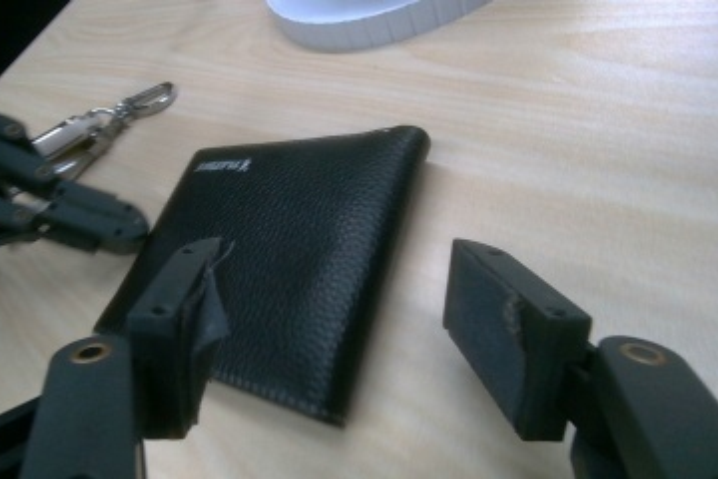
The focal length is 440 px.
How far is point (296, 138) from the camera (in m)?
0.198
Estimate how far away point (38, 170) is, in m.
0.184
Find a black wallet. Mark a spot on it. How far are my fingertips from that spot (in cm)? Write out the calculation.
Where the fingertips would meet: at (330, 264), depth ≈ 11.2 cm
Black wallet: at (302, 200), depth ≈ 15.6 cm
Forward = object depth − fingertip depth = 15.6 − 11.2 = 4.4 cm
Right of the fingertips ≈ -0.7 cm
Down from the fingertips ≈ -2.0 cm
Distance = √(forward² + right² + down²) = √(4.4² + (-0.7)² + (-2.0)²) = 4.9 cm
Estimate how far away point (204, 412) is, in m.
0.146
